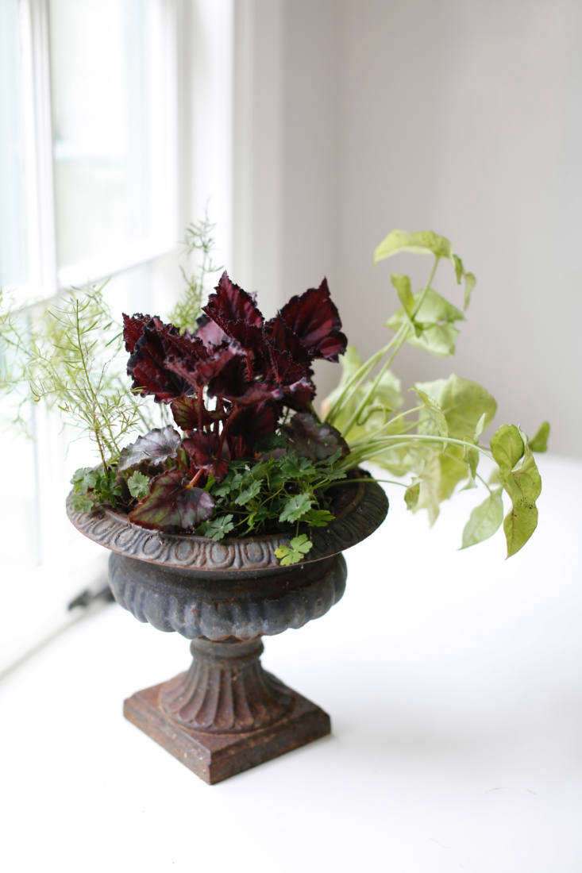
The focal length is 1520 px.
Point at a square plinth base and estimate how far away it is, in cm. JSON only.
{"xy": [225, 745], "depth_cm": 130.9}
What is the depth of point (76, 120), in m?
1.556
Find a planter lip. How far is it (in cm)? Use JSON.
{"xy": [234, 548], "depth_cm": 119.0}
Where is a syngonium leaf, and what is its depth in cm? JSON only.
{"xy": [455, 424], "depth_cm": 140.5}
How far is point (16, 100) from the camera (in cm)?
143.2
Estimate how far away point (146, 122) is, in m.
1.716
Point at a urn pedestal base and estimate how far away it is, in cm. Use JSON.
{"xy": [226, 712], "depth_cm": 133.3}
